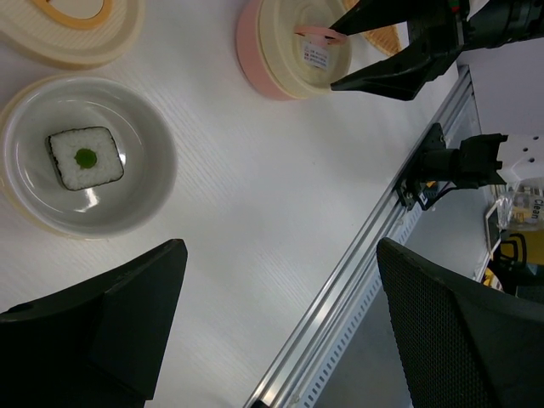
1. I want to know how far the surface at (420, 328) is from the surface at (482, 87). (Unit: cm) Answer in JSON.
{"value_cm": 87.9}
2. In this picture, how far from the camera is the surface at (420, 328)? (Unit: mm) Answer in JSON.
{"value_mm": 103}
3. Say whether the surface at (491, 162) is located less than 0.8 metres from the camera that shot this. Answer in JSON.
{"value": true}
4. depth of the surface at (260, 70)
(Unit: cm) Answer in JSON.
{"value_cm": 33.0}
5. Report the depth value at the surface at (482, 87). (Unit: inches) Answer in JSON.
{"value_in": 31.0}
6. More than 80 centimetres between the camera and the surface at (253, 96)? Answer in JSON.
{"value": false}
